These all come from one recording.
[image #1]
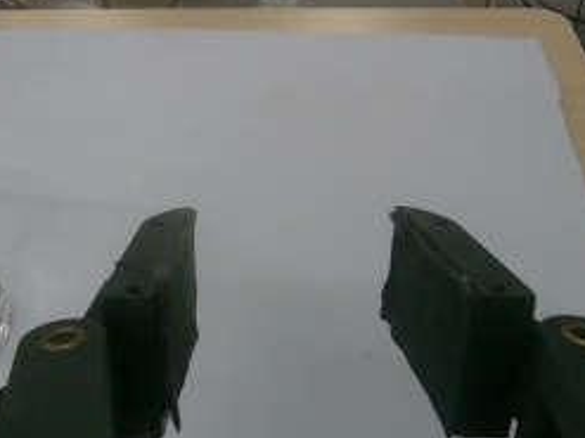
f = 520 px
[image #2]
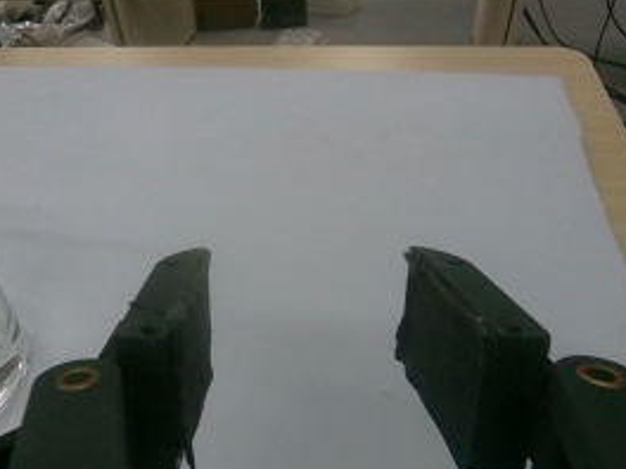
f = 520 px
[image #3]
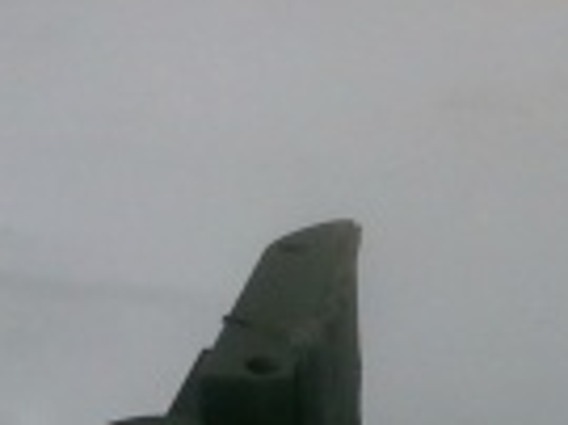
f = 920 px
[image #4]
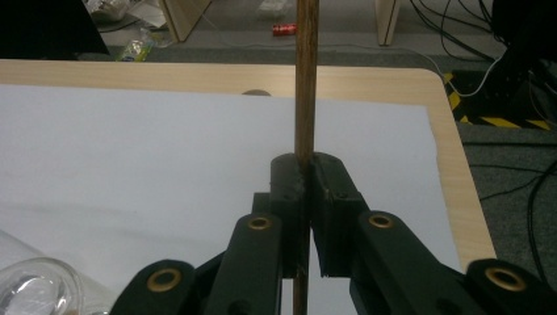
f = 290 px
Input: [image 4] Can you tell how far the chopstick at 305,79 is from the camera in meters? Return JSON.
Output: {"result_m": 0.080}
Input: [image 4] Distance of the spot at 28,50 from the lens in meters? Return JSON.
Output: {"result_m": 1.356}
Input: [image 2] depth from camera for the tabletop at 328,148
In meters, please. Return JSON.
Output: {"result_m": 0.304}
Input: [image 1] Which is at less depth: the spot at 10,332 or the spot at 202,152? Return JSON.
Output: {"result": "spot at 10,332"}
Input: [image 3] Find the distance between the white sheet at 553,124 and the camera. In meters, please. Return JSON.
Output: {"result_m": 0.295}
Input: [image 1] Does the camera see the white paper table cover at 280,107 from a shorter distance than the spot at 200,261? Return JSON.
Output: {"result": false}
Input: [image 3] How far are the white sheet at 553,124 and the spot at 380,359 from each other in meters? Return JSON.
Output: {"result_m": 0.115}
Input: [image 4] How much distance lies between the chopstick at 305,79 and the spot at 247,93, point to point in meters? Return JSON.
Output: {"result_m": 0.330}
